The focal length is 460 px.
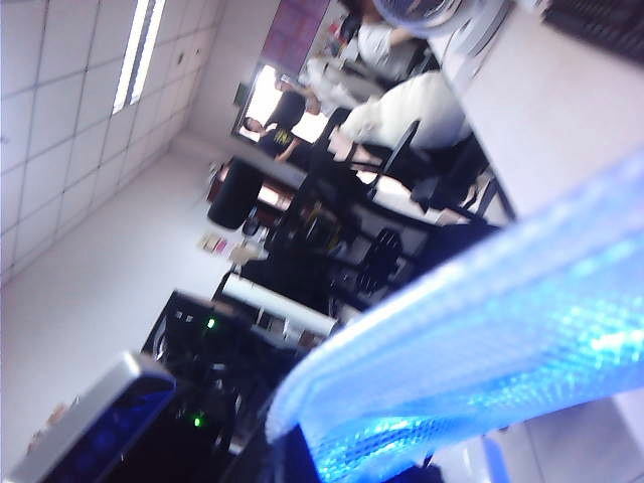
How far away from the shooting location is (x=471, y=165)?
1813mm

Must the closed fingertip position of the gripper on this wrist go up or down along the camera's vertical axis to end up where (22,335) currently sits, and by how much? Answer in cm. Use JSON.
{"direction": "down", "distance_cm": 78.0}

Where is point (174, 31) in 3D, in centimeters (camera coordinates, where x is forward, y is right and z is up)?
(481.8, -160.4, 218.2)

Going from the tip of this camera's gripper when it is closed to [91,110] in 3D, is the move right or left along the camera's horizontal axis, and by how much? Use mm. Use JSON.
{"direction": "left", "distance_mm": 2076}

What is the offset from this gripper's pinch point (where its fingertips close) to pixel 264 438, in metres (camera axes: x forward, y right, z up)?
(-0.010, -0.003, 0.000)

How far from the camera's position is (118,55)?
4050 millimetres

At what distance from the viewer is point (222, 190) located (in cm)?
159.3

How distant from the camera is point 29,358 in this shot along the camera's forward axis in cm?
383.3

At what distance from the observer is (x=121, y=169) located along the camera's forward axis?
511.3 cm

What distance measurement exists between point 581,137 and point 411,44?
2.283m

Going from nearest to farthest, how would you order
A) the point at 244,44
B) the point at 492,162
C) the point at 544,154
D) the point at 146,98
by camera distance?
the point at 544,154
the point at 492,162
the point at 146,98
the point at 244,44

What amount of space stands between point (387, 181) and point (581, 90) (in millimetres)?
1372

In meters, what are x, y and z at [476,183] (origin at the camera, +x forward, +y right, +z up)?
(2.092, 0.678, 0.258)

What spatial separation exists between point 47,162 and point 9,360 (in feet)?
5.453

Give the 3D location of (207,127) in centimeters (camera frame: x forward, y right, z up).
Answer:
(616.5, -161.3, 151.6)

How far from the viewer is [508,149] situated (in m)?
0.672

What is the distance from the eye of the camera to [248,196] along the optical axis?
164.5cm

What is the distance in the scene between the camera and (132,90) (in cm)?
451.6

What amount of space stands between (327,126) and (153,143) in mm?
4016

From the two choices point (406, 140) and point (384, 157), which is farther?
point (384, 157)

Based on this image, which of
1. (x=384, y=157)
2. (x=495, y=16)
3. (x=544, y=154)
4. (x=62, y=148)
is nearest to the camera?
(x=544, y=154)

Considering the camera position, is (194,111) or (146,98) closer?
(146,98)

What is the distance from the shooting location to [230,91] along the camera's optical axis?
19.578 feet

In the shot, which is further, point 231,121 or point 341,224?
point 231,121

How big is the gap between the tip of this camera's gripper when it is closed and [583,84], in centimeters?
60.0

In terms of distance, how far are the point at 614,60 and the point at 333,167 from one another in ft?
4.307

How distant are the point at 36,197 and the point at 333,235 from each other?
330.5 cm
